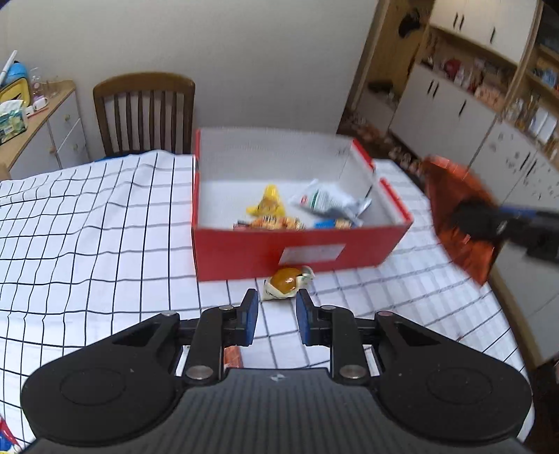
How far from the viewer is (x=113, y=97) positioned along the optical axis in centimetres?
80.3

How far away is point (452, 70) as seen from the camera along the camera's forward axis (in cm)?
166.9

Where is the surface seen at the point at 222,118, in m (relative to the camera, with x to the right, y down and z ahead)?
(-0.245, -0.511, 1.080)

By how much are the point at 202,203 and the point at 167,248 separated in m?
0.10

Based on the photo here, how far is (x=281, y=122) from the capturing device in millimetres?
1192

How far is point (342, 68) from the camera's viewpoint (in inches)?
40.79

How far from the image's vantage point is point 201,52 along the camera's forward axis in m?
0.82

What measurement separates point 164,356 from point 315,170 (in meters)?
0.45

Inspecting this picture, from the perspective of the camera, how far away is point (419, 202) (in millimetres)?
543

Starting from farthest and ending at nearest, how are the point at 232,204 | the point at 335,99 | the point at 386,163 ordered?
the point at 335,99, the point at 386,163, the point at 232,204

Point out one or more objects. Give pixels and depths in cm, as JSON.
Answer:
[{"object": "red box", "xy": [244, 248], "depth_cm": 27.4}, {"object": "wooden chair", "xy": [145, 111], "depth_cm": 90.4}, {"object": "small wrapped orange-brown snack", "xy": [287, 281], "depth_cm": 30.2}]

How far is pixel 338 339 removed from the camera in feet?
0.26

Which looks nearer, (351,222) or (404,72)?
(351,222)

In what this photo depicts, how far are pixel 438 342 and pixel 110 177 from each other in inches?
20.17

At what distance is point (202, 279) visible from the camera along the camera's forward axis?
12.49 inches

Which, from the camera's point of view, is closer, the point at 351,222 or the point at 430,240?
the point at 351,222

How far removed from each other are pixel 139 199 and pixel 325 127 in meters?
1.14

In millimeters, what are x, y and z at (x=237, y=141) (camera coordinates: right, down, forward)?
(-63, -146, 397)
